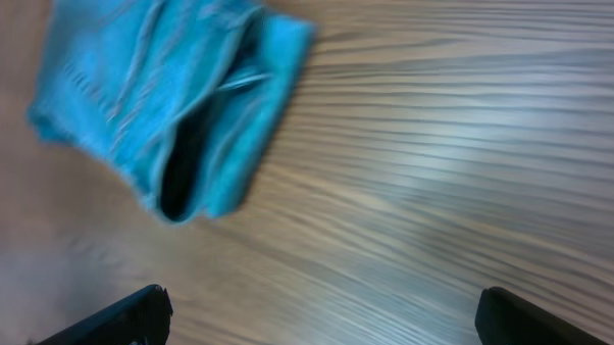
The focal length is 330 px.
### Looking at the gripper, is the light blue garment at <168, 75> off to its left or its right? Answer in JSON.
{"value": "left"}

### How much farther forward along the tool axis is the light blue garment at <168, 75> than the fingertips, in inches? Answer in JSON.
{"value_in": 8.6}

